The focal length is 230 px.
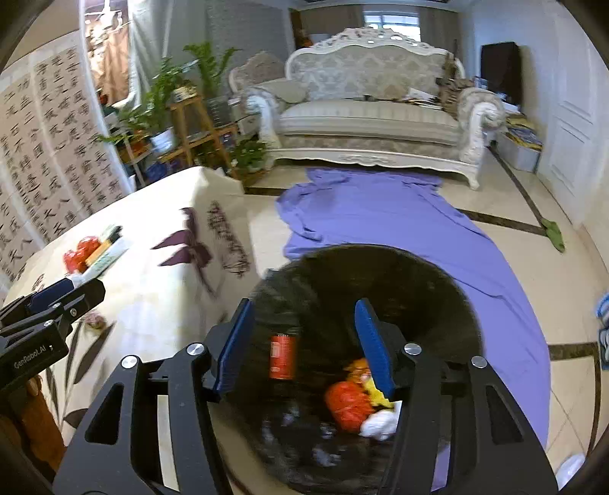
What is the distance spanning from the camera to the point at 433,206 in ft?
3.97

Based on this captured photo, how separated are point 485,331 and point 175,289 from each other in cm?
95.6

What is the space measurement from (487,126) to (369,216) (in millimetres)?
1059

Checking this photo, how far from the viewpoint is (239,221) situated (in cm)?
50.3

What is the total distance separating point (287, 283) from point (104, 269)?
257 mm

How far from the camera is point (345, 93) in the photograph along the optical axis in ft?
5.62

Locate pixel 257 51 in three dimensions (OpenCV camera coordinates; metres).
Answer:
(-0.779, -3.164, 2.795)

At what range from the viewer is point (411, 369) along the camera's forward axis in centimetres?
6.6

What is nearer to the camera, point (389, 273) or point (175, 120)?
point (389, 273)

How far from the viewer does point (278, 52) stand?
3.24 metres

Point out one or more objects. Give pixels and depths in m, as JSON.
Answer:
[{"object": "bin", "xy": [438, 305], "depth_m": 0.252}]

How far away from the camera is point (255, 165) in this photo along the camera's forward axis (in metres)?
1.56

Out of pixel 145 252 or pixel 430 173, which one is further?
pixel 430 173

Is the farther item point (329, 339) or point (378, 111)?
point (378, 111)

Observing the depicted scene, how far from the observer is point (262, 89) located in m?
1.41

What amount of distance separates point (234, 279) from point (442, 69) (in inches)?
84.82

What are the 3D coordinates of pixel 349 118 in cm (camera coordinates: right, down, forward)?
(28.1, -81.7, 133.0)

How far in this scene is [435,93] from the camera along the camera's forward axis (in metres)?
1.43
